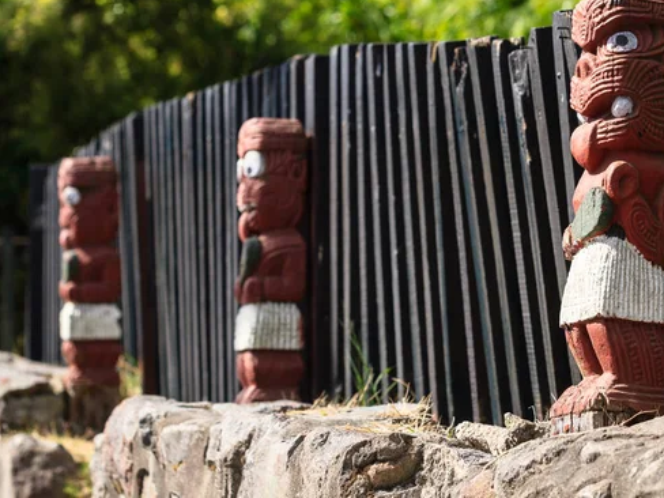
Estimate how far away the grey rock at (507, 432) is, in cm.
435.5
